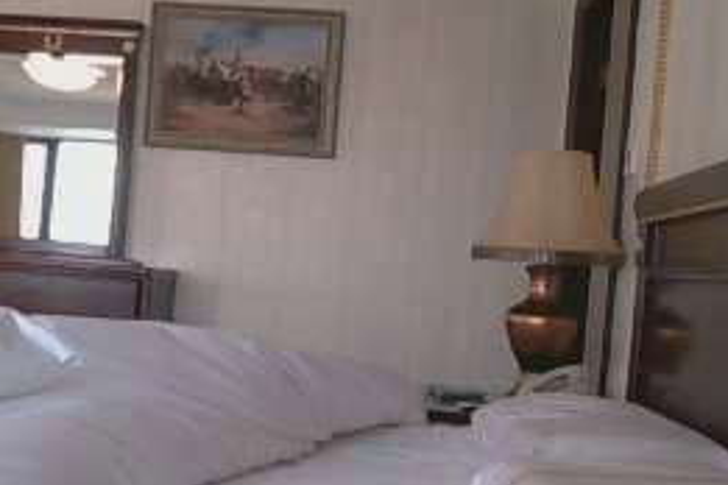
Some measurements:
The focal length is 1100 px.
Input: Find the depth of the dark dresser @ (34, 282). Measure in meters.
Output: 4.116 m
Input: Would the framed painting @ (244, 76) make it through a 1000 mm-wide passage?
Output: Yes
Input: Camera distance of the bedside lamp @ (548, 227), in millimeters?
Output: 3050 mm
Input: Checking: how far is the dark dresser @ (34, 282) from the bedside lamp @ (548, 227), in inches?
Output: 78.7 in
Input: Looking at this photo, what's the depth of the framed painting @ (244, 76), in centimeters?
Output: 450.5 cm
